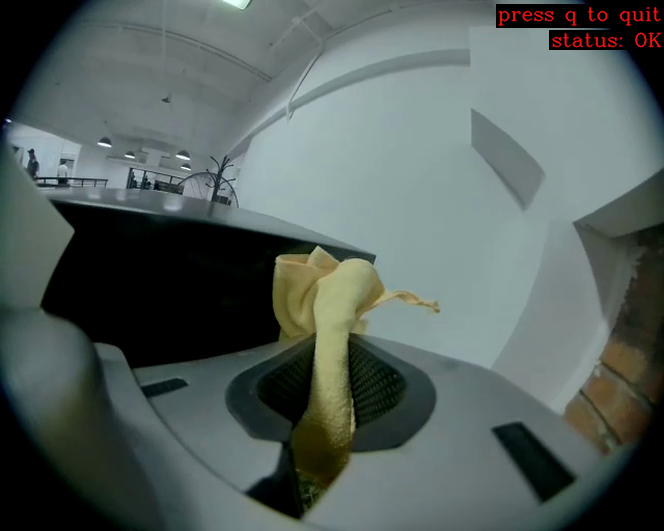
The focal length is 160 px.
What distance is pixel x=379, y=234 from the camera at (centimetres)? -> 49.2
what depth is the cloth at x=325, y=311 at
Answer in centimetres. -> 10.8
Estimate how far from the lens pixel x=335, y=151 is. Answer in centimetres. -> 64.8
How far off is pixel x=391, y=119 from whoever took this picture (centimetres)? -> 47.5
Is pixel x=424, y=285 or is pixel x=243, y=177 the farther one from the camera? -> pixel x=243, y=177
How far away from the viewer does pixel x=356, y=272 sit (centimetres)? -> 12.2
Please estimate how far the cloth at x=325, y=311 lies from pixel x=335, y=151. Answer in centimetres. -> 77.0
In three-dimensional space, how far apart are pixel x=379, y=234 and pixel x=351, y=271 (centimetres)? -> 40.2
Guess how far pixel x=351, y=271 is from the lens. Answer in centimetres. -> 12.3
